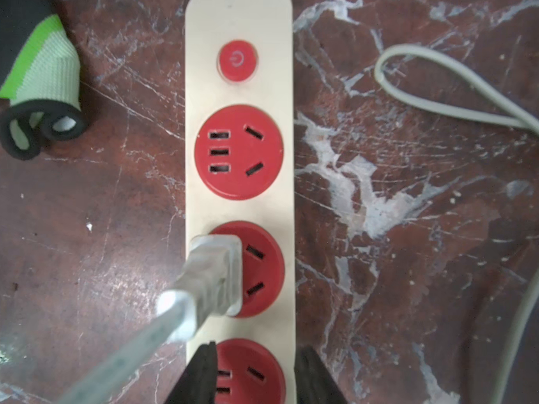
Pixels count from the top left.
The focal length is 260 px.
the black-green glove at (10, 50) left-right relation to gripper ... Left.
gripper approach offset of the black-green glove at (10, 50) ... 9.4 cm.
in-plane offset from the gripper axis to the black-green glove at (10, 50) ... Left 13.0 cm and up 9.4 cm.
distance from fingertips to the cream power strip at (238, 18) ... 12.5 cm.
